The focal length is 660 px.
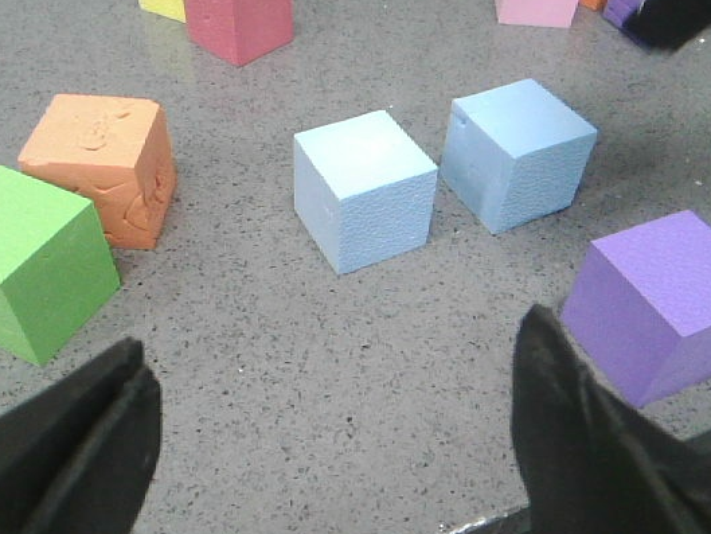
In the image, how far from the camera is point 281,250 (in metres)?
0.38

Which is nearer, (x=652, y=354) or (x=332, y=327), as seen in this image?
(x=652, y=354)

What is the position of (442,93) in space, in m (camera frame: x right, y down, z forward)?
(0.066, -0.132, 0.497)

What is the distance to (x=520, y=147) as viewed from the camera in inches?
14.06

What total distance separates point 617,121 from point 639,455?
17.67 inches

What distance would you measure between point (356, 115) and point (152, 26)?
0.21 meters

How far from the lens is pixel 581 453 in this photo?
91 mm

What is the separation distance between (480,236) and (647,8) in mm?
162

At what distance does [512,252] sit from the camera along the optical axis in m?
0.39

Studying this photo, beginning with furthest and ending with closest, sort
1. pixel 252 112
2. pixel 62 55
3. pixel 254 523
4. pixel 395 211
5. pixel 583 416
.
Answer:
pixel 62 55 > pixel 252 112 > pixel 395 211 > pixel 254 523 > pixel 583 416

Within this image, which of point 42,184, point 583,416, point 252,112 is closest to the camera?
point 583,416

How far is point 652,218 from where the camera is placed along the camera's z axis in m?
0.41

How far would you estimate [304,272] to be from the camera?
370mm

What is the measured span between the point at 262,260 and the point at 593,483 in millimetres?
301

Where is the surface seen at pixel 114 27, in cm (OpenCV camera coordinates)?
(-20.0, -19.9, 54.3)

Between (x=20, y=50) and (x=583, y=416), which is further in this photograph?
(x=20, y=50)

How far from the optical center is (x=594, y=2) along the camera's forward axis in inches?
23.37

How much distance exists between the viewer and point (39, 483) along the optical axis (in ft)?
0.25

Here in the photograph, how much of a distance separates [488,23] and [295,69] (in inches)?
7.26

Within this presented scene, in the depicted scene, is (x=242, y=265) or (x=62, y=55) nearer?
(x=242, y=265)

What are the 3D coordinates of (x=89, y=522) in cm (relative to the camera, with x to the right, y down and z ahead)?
(-3.4, 3.3, 8.7)

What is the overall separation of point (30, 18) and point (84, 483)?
57.3 centimetres

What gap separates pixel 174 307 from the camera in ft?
1.15
